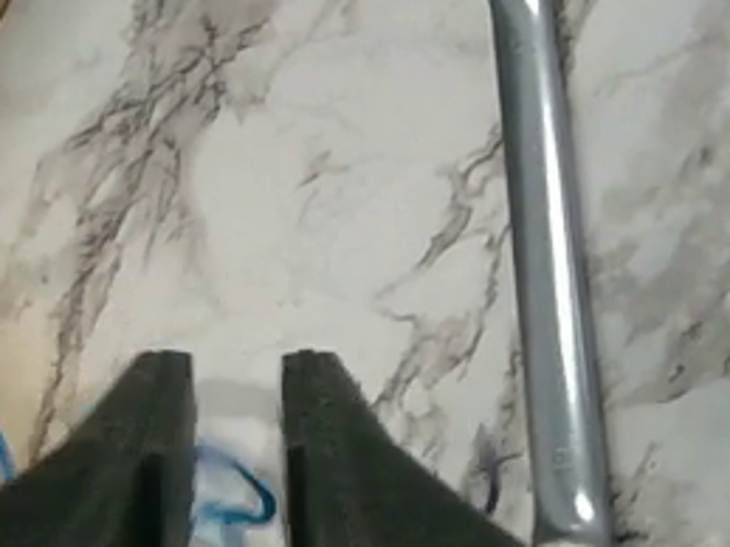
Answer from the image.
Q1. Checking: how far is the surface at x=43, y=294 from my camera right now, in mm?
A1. Roughly 403mm.

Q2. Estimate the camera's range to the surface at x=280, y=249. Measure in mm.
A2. Roughly 347mm.

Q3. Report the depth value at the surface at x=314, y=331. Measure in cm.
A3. Roughly 34cm.

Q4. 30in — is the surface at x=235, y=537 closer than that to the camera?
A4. Yes.

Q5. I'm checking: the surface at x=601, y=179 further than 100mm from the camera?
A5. Yes.

